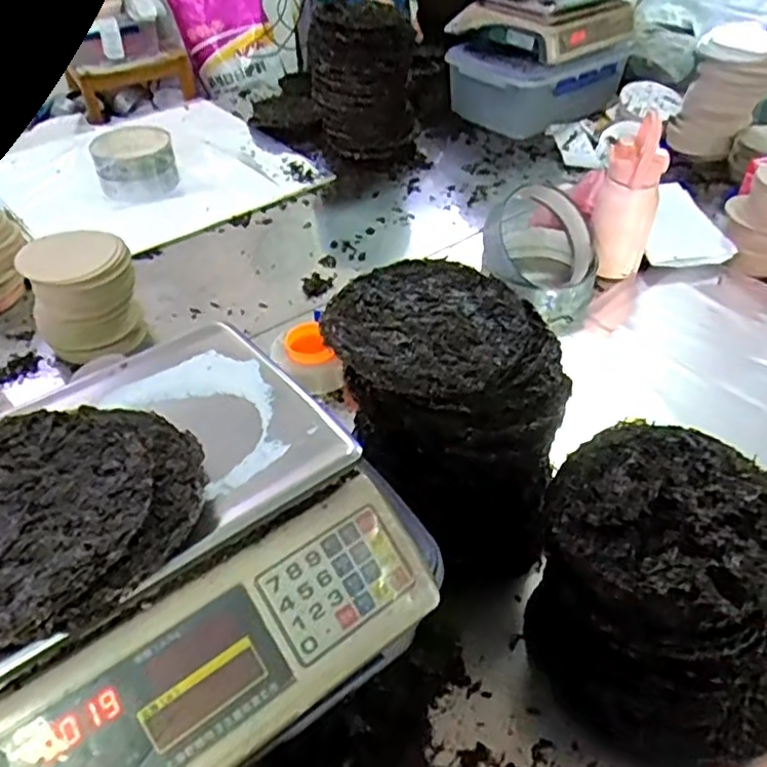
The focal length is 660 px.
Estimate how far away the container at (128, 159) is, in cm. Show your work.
Edges: (93, 162), (176, 162)
Actual size ≈ 19.0 cm
Size in the image = 176 - 93 = 83 px
Distance = focal length · actual size / size in the image = 660 · 19.0 / 83 = 151.1 cm
